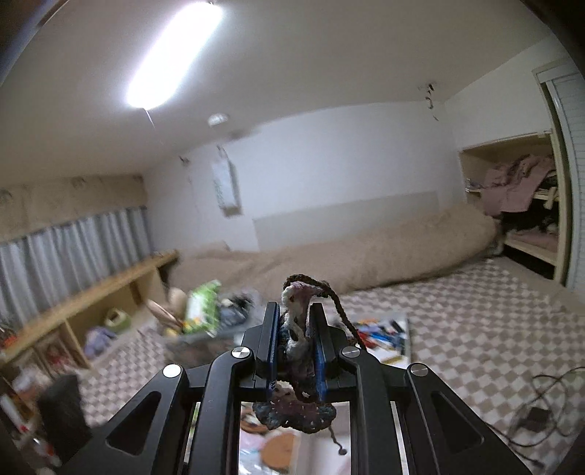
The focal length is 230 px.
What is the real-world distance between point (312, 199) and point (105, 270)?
1.345 meters

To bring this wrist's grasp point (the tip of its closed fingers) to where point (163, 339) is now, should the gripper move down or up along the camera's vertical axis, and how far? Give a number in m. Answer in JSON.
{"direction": "down", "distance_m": 0.246}

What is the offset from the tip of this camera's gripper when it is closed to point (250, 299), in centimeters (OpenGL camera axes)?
(-15.1, -12.5, -62.2)

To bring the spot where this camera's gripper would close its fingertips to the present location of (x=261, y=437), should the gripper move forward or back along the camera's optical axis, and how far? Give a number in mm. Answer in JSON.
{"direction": "forward", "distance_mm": 252}

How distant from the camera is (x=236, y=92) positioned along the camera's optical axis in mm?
749

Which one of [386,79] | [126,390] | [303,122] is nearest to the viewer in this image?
[126,390]

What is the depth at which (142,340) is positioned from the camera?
2.792 ft

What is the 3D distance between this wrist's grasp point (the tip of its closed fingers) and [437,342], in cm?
65.8

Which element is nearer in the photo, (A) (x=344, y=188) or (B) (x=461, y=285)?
(B) (x=461, y=285)

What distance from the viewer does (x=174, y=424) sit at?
4.3cm

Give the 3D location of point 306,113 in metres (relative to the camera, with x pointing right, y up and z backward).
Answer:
(0.070, 0.806, -1.142)

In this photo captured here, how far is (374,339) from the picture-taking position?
66.6 centimetres

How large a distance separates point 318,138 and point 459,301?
1.091 meters

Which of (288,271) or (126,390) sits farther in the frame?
(288,271)

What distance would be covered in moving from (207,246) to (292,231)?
54.1 centimetres

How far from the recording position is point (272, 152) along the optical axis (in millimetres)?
1230

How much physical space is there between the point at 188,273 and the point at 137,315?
435mm

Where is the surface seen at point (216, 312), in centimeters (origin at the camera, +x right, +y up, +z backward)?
(-23.6, -18.5, -63.9)

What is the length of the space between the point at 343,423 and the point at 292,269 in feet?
2.730

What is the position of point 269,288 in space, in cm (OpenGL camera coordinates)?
(-12.7, -18.4, -111.8)

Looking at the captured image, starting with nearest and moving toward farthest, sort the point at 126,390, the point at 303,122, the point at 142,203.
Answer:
the point at 126,390
the point at 303,122
the point at 142,203

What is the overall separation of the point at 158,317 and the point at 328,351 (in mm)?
722

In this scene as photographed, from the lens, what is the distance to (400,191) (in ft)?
3.884

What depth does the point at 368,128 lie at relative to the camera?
1116 millimetres

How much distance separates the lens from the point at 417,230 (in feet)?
3.416

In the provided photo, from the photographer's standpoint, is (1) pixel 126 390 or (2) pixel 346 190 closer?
(1) pixel 126 390

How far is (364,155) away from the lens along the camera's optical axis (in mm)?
1164
